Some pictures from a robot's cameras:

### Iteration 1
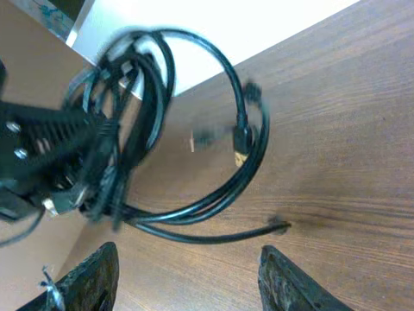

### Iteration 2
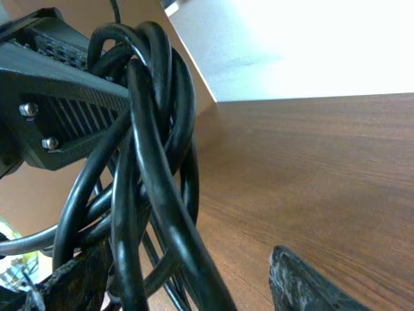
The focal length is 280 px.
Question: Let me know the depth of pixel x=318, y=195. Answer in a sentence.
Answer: Relative to the camera, pixel x=318, y=195 sits at a depth of 46.4 cm.

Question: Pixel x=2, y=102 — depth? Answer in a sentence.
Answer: Looking through the camera, pixel x=2, y=102 is about 12.2 cm away.

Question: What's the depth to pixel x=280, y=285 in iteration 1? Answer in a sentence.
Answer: Pixel x=280, y=285 in iteration 1 is at a depth of 7.5 cm.

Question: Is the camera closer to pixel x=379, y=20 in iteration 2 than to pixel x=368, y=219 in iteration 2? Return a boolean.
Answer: false

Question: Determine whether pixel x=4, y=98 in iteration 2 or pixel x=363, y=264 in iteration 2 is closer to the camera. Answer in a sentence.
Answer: Of the two, pixel x=4, y=98 in iteration 2 and pixel x=363, y=264 in iteration 2, the one nearest the camera is pixel x=4, y=98 in iteration 2.

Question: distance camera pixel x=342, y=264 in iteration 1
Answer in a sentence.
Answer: The scene depth at pixel x=342, y=264 in iteration 1 is 28.1 cm.

